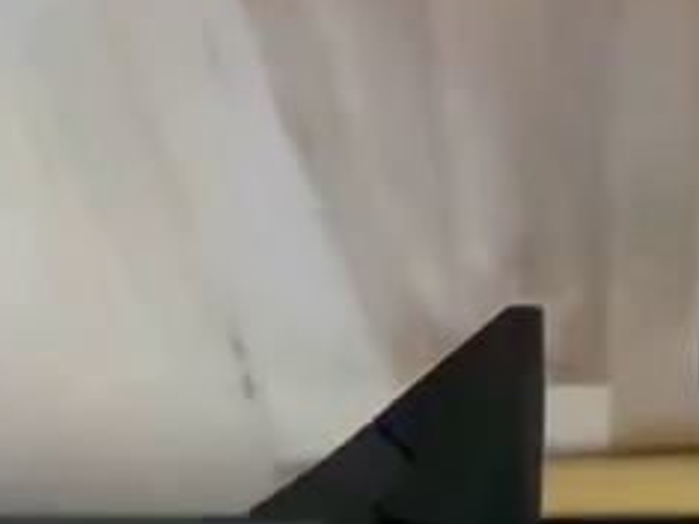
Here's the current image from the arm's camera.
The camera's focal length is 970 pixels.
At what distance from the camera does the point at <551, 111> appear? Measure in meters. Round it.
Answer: Estimated at 0.10 m.
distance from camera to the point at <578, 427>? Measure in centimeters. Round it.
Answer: 13 cm.
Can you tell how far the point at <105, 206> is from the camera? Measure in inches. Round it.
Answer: Roughly 5 in.
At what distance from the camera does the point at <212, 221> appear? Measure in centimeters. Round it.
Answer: Depth: 12 cm.
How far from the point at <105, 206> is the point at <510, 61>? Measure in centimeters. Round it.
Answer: Around 5 cm.
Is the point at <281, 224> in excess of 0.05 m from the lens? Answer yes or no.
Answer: yes
